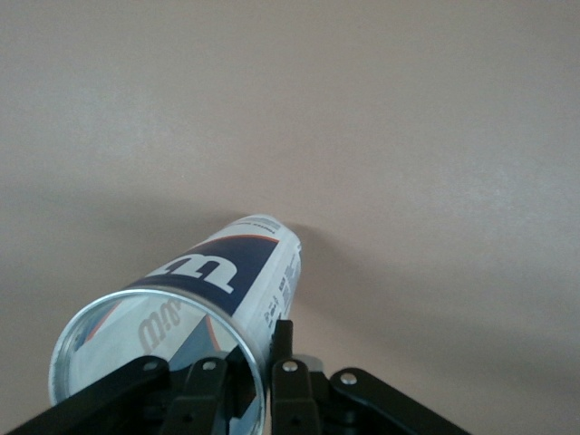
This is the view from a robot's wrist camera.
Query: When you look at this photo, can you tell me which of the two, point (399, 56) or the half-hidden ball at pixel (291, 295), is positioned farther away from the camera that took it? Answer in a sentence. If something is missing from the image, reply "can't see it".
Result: can't see it
Query: Depth difference? point (42, 356) vs. the can at pixel (221, 281). Tell me briefly. If something is missing from the image, reply "can't see it".
Result: Close to 24.0 cm.
